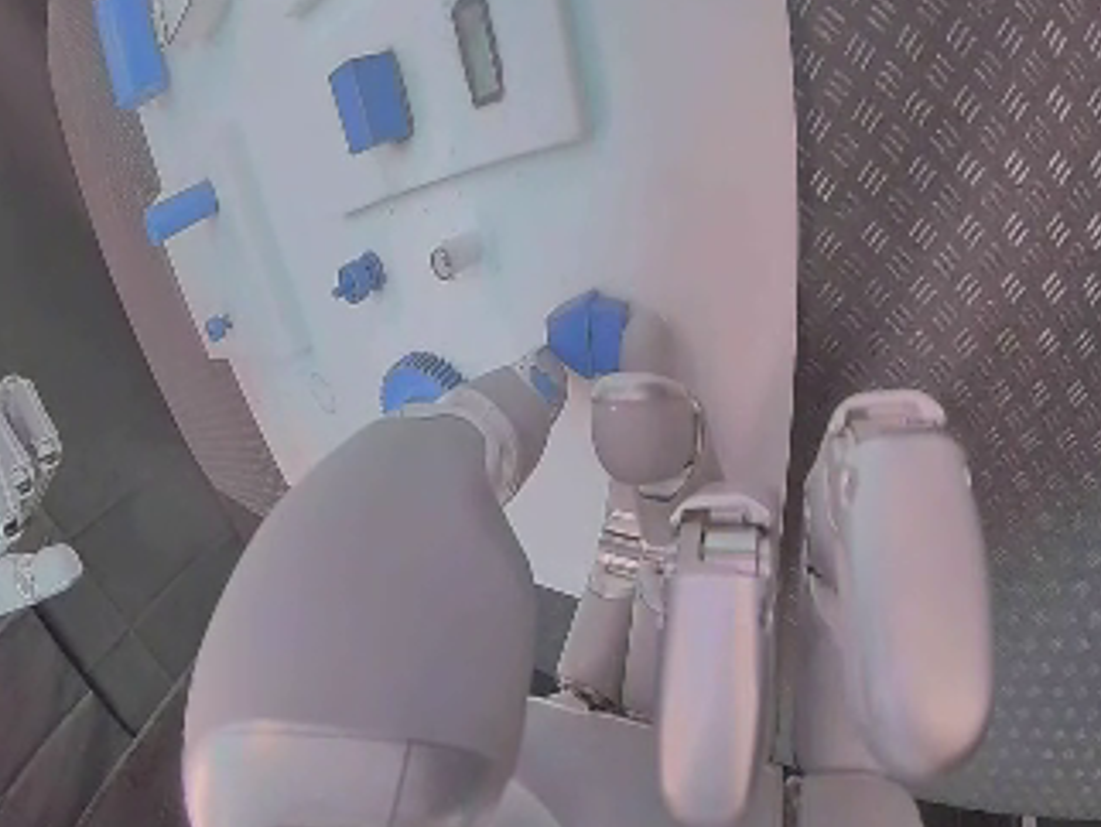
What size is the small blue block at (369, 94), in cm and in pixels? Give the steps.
Actual size ≈ 2.1 cm
Opposite edges: (361, 60), (382, 143)
Apparent size = √((382 - 361)² + (143 - 60)²) = 86 px
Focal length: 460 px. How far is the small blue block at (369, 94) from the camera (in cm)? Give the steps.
Distance from the camera = focal length × actual size / apparent size = 460 × 2.1 / 86 = 11.2 cm
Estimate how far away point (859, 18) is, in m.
0.069
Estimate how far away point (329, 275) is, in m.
0.181
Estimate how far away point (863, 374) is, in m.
0.104
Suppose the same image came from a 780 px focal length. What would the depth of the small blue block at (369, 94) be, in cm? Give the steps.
Distance from the camera = focal length × actual size / apparent size = 780 × 2.1 / 86 = 19.0 cm
